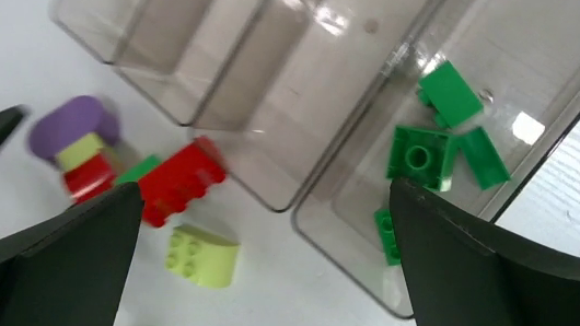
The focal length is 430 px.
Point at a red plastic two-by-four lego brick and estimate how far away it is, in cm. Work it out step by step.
Location: (89, 179)
Edges: (70, 191), (113, 165)
Size in pixels = sqrt((113 - 70)**2 + (191 - 165)**2) = 50 px
Real size ~ 3.3 cm
Depth = focal length * real size / size in pixels = 430 * 3.3 / 50 = 28.4 cm
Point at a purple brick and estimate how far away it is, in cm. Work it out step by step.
Location: (82, 116)
Edges: (28, 140), (112, 115)
Size in pixels = sqrt((112 - 28)**2 + (140 - 115)**2) = 88 px
Real size ~ 6.5 cm
Depth = focal length * real size / size in pixels = 430 * 6.5 / 88 = 31.8 cm
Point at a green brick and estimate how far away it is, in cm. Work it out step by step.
Location: (447, 92)
Edges: (431, 72), (465, 121)
Size in pixels = sqrt((465 - 431)**2 + (121 - 72)**2) = 60 px
Real size ~ 3.0 cm
Depth = focal length * real size / size in pixels = 430 * 3.0 / 60 = 21.5 cm
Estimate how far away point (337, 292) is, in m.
0.277
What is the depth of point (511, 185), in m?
0.235
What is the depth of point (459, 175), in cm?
24.6
